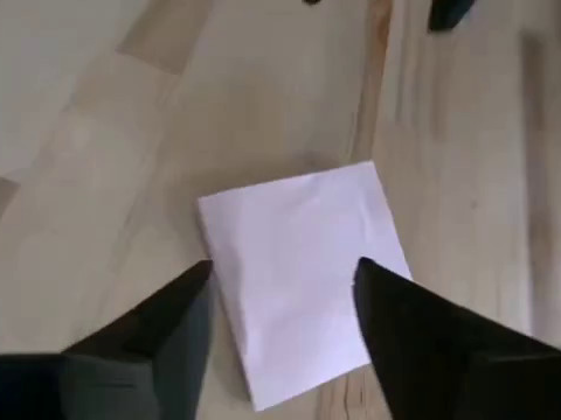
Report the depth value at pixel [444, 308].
3.0 inches.

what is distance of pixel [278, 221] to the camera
6.3 inches.

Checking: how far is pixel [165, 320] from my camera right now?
2.6 inches.

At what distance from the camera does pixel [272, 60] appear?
7.5 inches.

